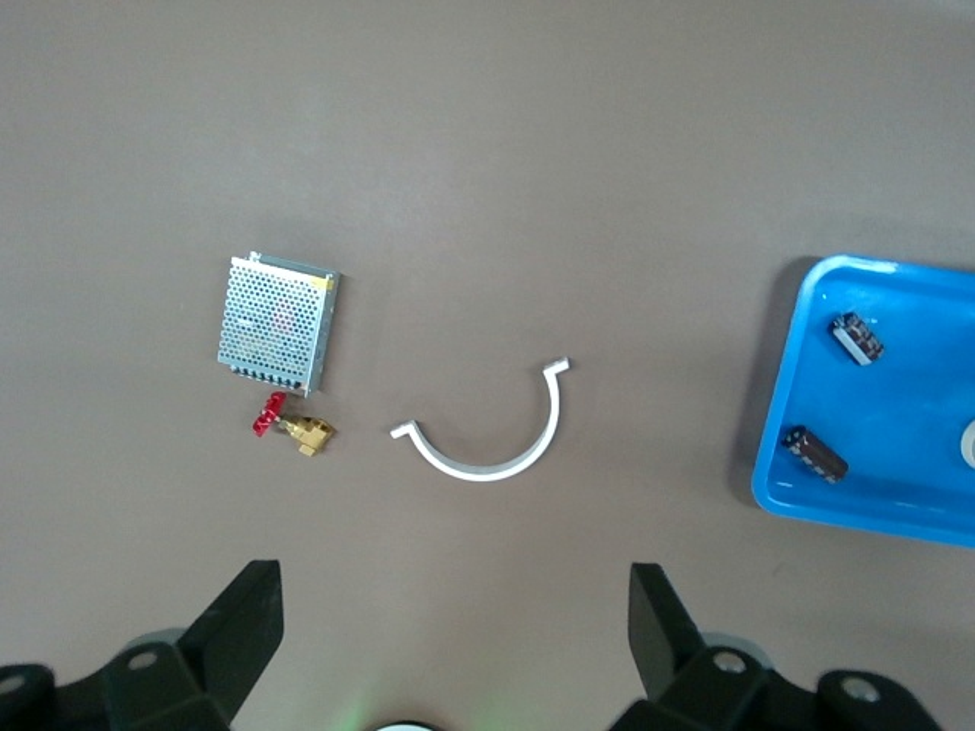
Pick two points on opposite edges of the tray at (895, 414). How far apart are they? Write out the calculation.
Physical size ≈ 26.2 cm
Edges: (861, 527), (901, 263)
Size in the image = √((901 − 861)² + (527 − 263)²) = 267 px
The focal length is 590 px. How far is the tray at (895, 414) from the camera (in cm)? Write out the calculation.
Depth = focal length × physical size / size in the image = 590 × 26.2 / 267 = 57.9 cm
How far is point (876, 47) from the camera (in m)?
0.540
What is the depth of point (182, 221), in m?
0.617
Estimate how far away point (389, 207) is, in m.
0.599
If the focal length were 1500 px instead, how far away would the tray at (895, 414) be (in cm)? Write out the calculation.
Depth = focal length × physical size / size in the image = 1500 × 26.2 / 267 = 147.2 cm
